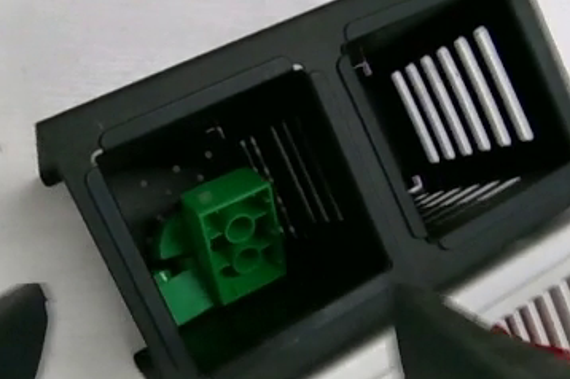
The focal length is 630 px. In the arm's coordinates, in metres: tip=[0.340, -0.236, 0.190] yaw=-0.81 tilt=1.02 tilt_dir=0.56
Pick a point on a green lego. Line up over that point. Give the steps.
Green lego: pixel (230, 218)
Where the gripper would land: (175, 295)
Offset right in the image ~ 0.030 m
Offset up in the image ~ 0.029 m
Image right, in the arm's axes = (cos(yaw), sin(yaw)) = (cos(-0.81), sin(-0.81)) = (0.689, -0.724)
Image up, in the arm's axes = (-sin(yaw), cos(yaw)) = (0.724, 0.689)
Move = offset right * image right + offset up * image up = 0.030 * (0.689, -0.724) + 0.029 * (0.724, 0.689) = (0.042, -0.002) m
New position = tip + move = (0.340, -0.236) + (0.042, -0.002) = (0.382, -0.238) m
Distance to move = sqrt(0.042**2 + (-0.002)**2) = 0.042 m
Lined up to begin with (within 0.02 m)? 0.042 >= 0.02, so no
